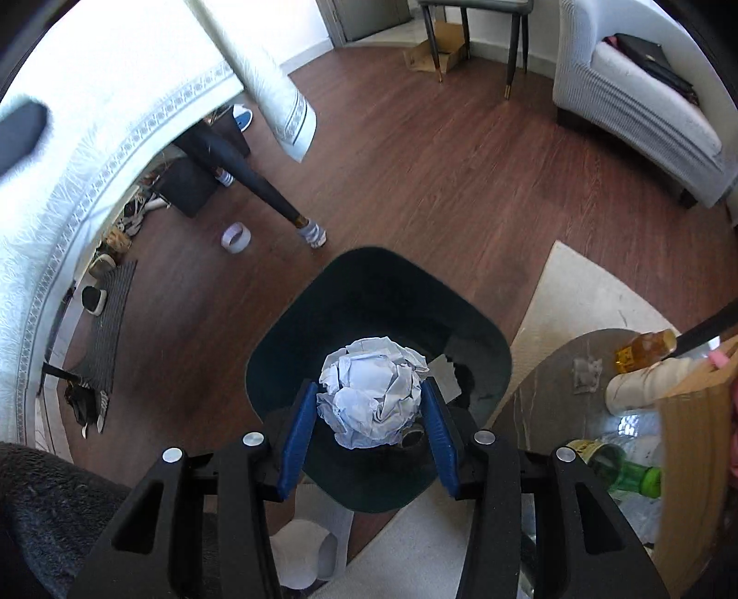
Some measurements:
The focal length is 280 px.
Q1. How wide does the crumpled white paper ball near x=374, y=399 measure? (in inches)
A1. roughly 1.8in

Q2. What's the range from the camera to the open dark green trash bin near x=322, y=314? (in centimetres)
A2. roughly 33.9cm

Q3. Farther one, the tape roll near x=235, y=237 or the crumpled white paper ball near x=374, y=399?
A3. the tape roll

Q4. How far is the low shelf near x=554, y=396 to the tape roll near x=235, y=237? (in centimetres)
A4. roughly 81.6cm

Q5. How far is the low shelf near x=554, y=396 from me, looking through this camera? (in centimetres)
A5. roughly 32.5cm

